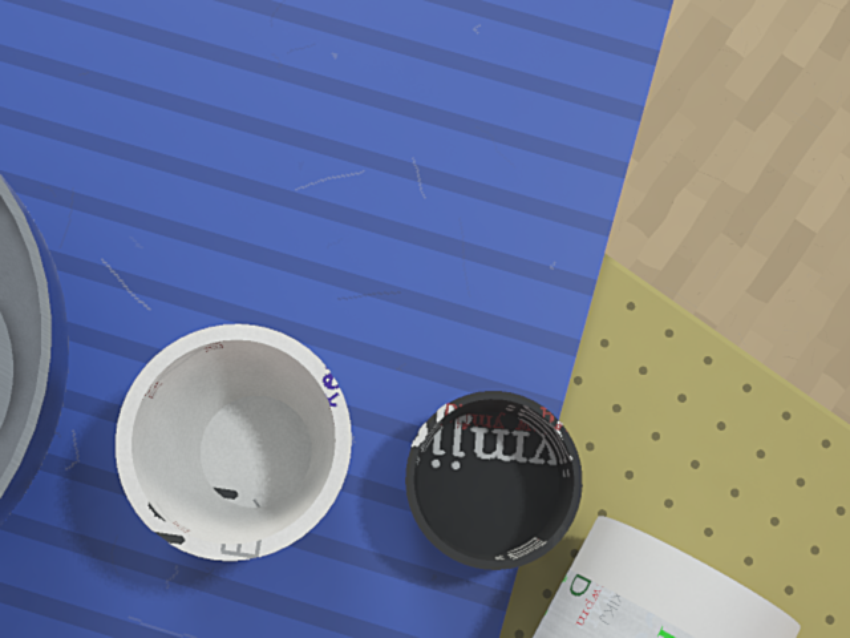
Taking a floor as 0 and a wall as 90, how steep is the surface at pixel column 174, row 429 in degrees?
75 degrees
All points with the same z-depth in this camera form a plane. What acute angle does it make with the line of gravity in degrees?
80 degrees
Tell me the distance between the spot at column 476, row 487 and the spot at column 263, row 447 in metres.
0.058 metres
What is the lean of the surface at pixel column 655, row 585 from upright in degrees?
62 degrees
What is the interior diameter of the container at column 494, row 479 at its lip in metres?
0.040 metres
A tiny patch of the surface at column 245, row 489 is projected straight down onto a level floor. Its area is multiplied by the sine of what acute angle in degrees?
90 degrees
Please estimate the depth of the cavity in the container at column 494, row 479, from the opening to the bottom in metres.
0.020 metres
